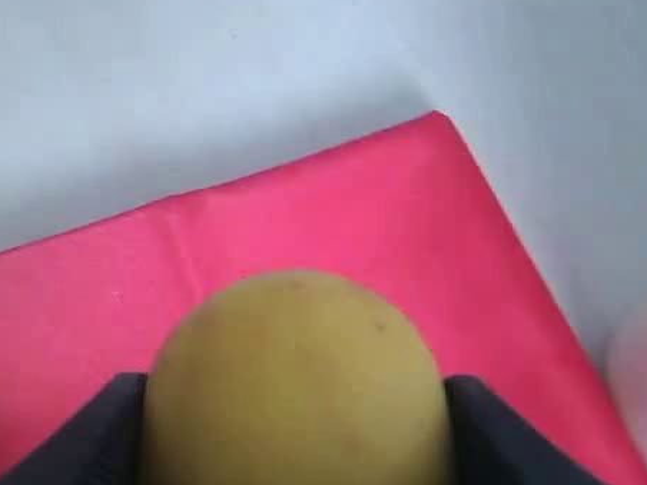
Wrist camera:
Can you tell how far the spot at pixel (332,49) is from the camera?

35.9 centimetres

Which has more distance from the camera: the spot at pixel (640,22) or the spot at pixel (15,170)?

The spot at pixel (640,22)

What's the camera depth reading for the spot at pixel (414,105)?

35.1 centimetres

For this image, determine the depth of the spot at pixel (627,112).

36.2 centimetres

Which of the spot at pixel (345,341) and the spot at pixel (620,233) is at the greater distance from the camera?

The spot at pixel (620,233)

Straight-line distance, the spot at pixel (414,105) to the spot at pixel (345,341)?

26.6 centimetres

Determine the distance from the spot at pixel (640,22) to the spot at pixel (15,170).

32.9 centimetres

